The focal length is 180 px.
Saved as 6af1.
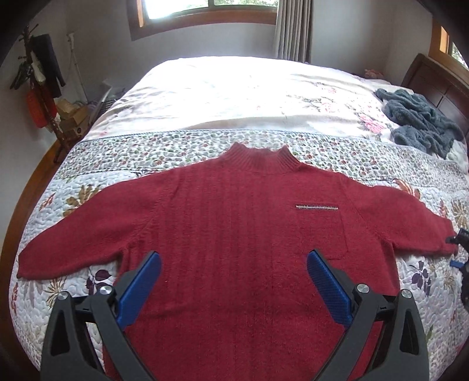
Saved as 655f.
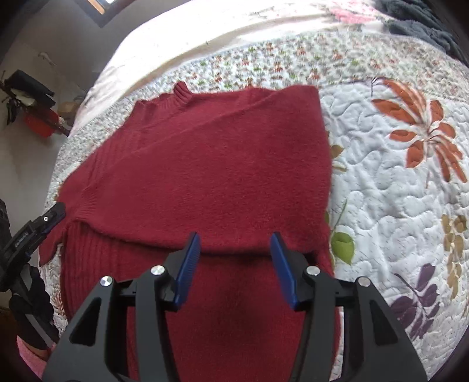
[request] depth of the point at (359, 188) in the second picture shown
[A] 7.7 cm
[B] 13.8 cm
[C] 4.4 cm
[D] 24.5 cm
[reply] B
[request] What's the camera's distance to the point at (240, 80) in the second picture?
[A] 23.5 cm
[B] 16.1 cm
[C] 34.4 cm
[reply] A
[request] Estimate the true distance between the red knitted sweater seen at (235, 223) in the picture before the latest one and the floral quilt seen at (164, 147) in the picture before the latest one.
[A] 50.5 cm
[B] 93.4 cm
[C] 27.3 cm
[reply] C
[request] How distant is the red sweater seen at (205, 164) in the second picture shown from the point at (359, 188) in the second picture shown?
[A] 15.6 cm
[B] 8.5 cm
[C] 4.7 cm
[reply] A
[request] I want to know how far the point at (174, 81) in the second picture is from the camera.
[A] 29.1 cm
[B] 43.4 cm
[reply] A
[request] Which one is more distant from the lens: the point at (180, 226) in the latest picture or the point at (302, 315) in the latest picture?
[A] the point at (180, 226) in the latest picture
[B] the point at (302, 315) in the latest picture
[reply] A
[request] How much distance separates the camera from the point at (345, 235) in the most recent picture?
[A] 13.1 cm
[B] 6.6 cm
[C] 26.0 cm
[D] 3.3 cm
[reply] A
